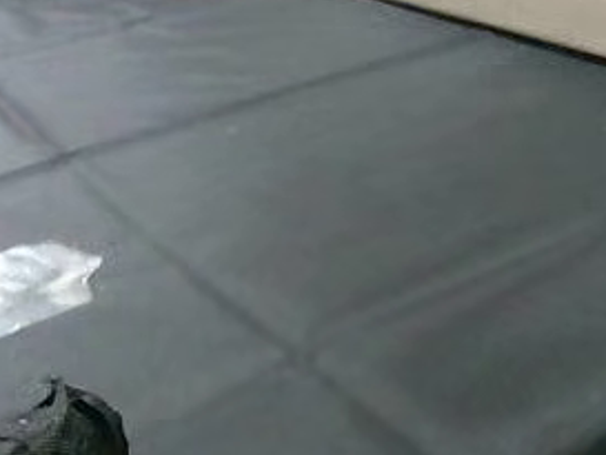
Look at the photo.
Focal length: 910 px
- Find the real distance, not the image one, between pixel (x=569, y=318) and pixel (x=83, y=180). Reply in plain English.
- I get 22.0 cm.
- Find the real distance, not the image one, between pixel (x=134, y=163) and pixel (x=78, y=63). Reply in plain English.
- I get 17.1 cm.
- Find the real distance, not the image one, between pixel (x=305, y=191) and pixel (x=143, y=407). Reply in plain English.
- I get 13.3 cm.
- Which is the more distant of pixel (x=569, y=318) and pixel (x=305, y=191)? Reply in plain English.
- Looks like pixel (x=305, y=191).
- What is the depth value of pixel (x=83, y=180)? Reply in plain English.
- About 39.0 cm from the camera.
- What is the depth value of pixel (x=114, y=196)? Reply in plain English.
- Estimated at 36.9 cm.
